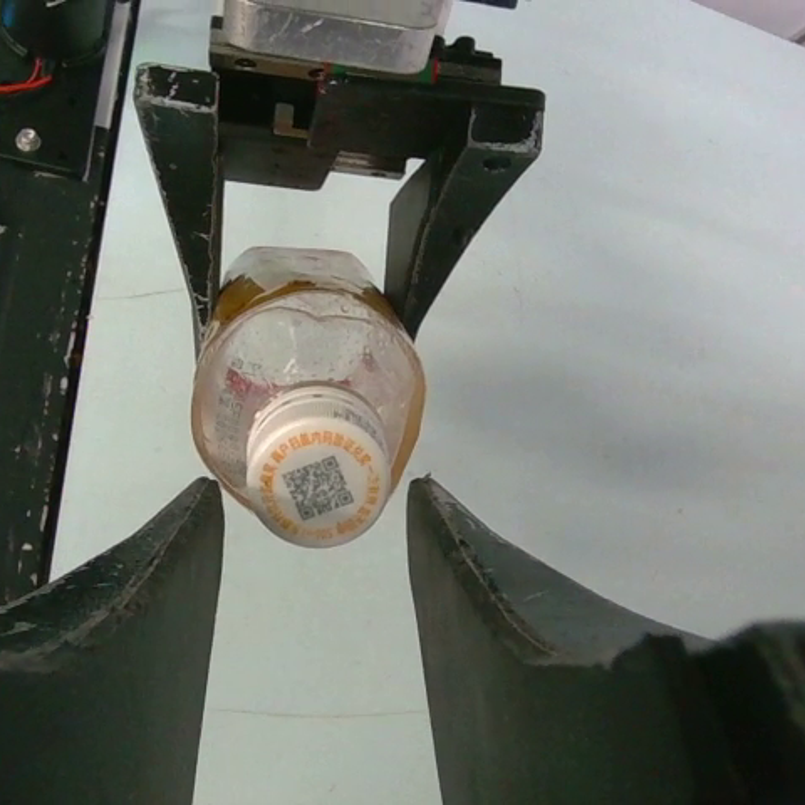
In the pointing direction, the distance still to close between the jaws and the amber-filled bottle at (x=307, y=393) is 1.5 cm.
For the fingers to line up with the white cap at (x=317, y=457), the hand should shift 0.1 cm to the right.
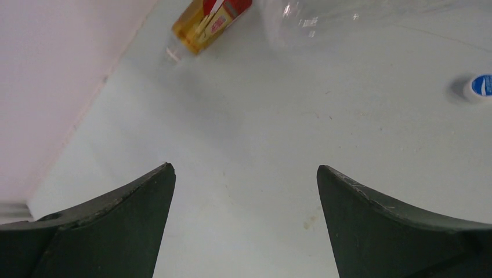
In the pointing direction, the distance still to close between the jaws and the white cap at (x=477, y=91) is 12.6 cm.
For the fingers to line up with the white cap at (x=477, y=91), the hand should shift 24.8 cm to the right.
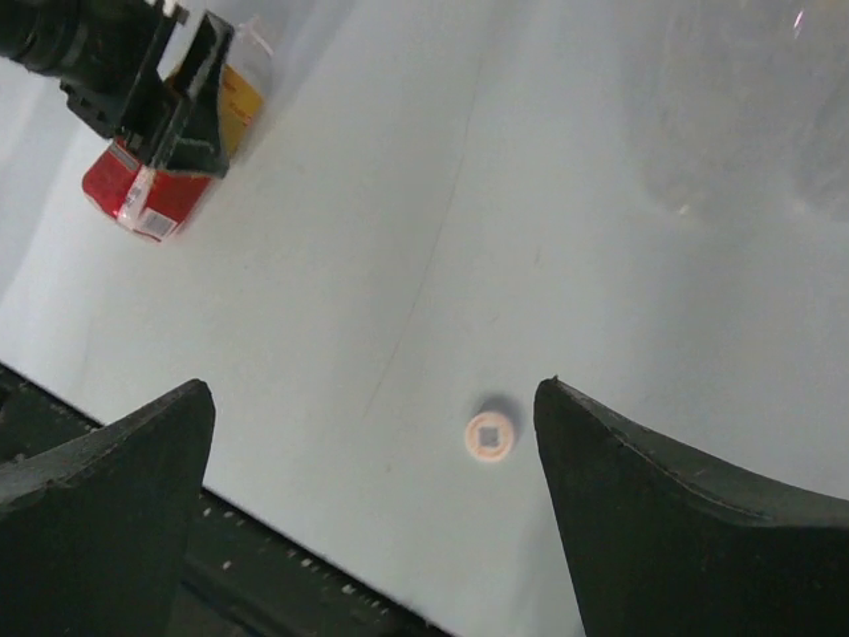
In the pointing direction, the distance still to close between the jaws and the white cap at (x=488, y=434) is 8.3 cm.
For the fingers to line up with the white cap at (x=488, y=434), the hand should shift 6.9 cm to the right.
